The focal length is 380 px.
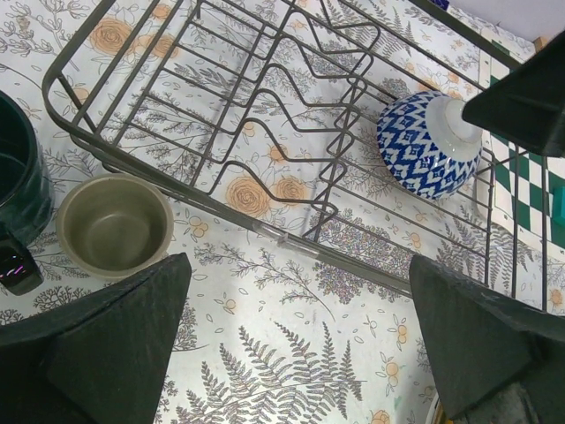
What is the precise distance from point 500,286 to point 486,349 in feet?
1.25

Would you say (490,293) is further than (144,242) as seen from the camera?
No

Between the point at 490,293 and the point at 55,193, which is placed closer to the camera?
the point at 490,293

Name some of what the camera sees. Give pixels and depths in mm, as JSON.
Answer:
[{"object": "small olive cup", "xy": [114, 223], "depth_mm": 282}]

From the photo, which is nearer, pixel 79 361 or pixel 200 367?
pixel 79 361

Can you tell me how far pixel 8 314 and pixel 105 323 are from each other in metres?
0.21

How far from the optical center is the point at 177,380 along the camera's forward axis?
0.886ft

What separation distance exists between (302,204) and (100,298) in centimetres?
26.3

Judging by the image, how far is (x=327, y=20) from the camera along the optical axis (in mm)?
442

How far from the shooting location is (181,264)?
14.1 cm

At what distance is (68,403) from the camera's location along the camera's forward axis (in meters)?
0.07

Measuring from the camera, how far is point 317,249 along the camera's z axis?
1.109 feet

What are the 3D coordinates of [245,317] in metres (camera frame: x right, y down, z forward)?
(-0.029, 0.084, 0.301)

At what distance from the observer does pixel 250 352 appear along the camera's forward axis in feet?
0.96

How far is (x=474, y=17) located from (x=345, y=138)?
1.188ft

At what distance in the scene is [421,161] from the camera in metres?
0.35

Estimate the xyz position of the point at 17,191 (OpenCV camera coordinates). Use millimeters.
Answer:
(-134, -10, 198)

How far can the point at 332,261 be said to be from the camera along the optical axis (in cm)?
34.2
